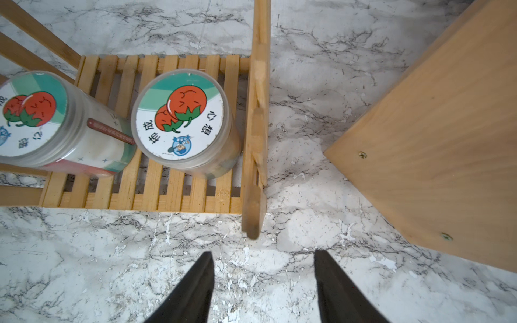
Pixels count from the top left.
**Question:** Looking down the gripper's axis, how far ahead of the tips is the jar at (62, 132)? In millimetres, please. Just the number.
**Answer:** 84

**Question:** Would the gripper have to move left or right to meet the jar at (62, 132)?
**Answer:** left

